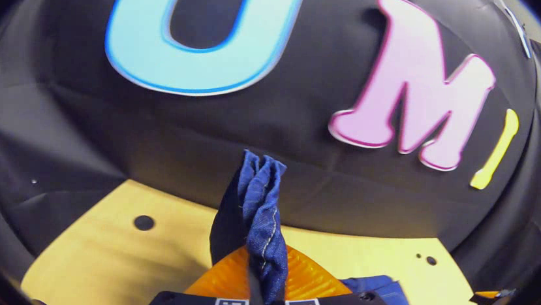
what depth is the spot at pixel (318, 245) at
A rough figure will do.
508 mm
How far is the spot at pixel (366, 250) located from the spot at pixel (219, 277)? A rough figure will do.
590 mm
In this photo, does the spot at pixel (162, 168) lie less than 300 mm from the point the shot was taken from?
no
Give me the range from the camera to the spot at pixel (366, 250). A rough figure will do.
515 mm
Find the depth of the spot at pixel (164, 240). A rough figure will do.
392 mm
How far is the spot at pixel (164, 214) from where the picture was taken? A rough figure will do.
468 mm
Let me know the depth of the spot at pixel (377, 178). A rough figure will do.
369 mm
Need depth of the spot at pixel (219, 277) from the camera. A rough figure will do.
88 mm
